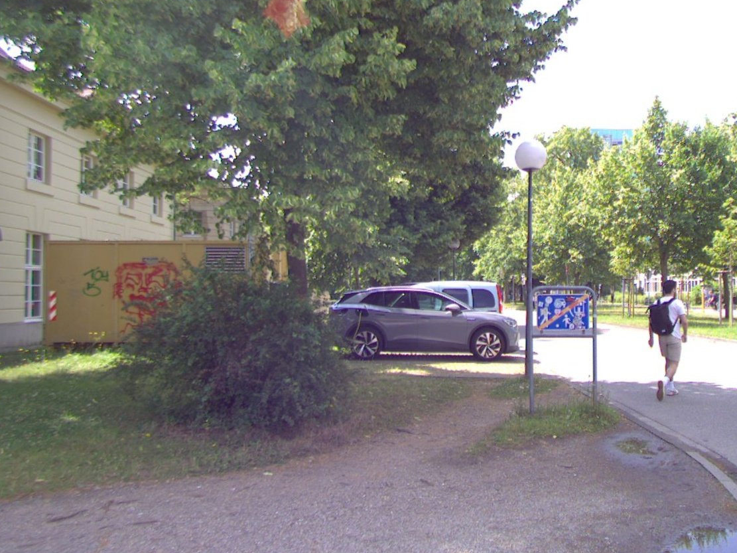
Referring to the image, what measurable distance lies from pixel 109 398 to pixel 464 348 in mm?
8228

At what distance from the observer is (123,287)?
16870 millimetres

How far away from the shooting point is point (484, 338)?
1464 centimetres

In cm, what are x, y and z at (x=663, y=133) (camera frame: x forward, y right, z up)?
(2496, 1164, 544)

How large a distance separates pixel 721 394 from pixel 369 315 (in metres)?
7.58

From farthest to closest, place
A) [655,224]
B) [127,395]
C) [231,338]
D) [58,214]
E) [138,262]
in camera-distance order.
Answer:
[655,224] → [58,214] → [138,262] → [127,395] → [231,338]

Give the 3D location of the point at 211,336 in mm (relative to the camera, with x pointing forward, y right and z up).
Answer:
(6606, -1509, -566)

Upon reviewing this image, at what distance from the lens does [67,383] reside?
1010 centimetres

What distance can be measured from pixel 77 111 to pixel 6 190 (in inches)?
613

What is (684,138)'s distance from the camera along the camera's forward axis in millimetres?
24312

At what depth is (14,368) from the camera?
12.2 metres

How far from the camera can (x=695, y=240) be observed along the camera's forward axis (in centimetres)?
2590

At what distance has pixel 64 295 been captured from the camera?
17.0m

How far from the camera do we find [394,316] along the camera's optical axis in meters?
14.7

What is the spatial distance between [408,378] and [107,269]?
9.68 m

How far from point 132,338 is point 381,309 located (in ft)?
27.0

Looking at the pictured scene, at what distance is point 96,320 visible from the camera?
16977 millimetres

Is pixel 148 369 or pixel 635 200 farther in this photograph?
pixel 635 200

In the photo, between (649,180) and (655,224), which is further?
(655,224)

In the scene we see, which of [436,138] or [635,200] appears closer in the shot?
[436,138]

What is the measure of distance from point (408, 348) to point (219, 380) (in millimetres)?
7909

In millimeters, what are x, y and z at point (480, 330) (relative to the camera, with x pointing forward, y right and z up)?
(14601, 2543, -1162)

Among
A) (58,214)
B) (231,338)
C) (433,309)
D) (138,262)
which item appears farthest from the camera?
(58,214)
